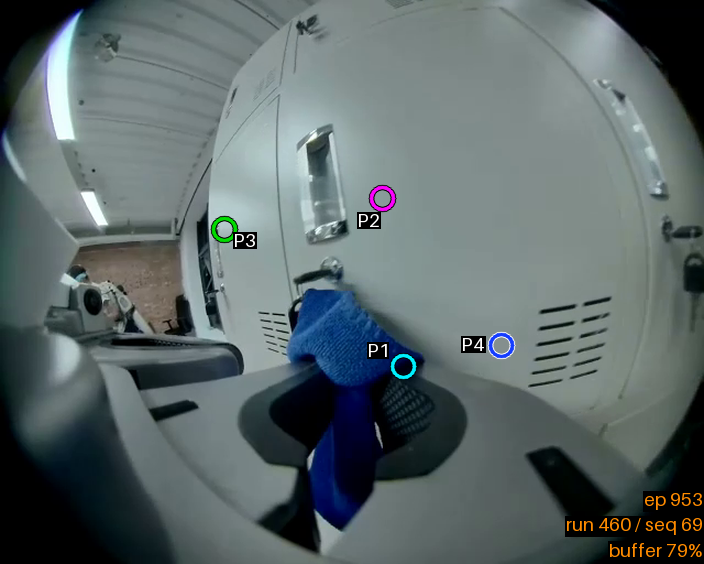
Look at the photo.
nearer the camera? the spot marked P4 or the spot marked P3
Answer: the spot marked P4
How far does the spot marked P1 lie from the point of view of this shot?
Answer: 0.08 meters
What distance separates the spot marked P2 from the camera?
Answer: 0.11 meters
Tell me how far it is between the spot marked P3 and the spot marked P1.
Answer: 0.35 meters
